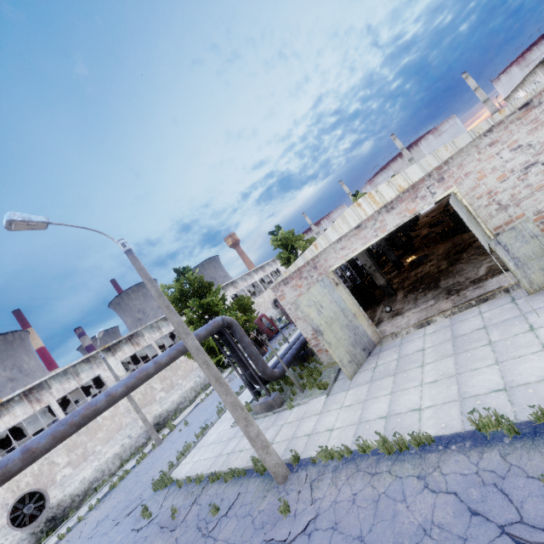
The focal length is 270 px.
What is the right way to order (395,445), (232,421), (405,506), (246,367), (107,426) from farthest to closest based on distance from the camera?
(107,426)
(232,421)
(246,367)
(395,445)
(405,506)

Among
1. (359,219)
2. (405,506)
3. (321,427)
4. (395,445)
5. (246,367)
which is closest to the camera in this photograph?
(405,506)

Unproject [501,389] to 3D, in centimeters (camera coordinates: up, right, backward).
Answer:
(-266, 519, -614)

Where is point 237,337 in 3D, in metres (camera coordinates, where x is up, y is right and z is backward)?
(-3.41, -1.78, -14.09)

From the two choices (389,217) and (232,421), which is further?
(232,421)

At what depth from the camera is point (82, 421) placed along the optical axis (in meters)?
8.20

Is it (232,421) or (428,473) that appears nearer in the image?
(428,473)

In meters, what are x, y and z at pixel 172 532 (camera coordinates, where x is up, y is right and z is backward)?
(-9.12, -3.47, -9.52)

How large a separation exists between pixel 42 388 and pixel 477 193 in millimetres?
31759

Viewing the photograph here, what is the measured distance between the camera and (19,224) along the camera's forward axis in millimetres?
6965

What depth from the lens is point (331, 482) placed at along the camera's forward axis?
22.7 feet

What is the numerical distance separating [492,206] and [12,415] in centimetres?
3231

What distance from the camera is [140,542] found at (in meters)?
10.3

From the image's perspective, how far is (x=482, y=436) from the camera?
17.9ft

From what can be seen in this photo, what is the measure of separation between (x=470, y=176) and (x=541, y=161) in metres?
1.76

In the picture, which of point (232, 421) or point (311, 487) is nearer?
point (311, 487)

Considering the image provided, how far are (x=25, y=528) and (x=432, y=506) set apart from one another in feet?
86.9

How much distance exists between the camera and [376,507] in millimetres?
5559

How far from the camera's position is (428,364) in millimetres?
8711

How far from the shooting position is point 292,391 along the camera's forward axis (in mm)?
13422

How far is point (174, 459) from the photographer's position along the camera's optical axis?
649 inches

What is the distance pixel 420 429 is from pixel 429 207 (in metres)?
56.8

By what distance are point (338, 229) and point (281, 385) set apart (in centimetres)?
981
